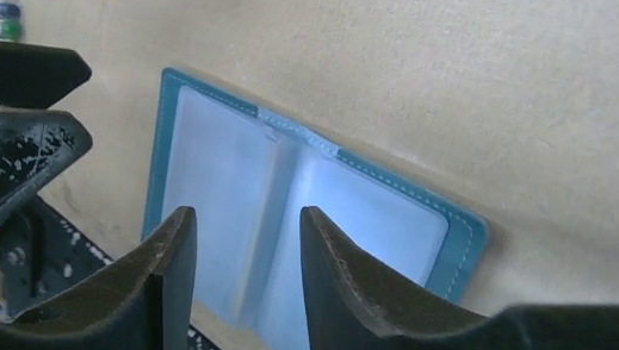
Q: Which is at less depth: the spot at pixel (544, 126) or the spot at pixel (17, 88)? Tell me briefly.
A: That would be the spot at pixel (544, 126).
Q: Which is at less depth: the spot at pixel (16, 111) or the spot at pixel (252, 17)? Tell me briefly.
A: That would be the spot at pixel (16, 111).
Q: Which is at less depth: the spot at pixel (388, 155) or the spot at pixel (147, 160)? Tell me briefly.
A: That would be the spot at pixel (388, 155).
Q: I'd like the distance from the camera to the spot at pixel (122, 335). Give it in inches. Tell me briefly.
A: Depth: 2.5 inches.
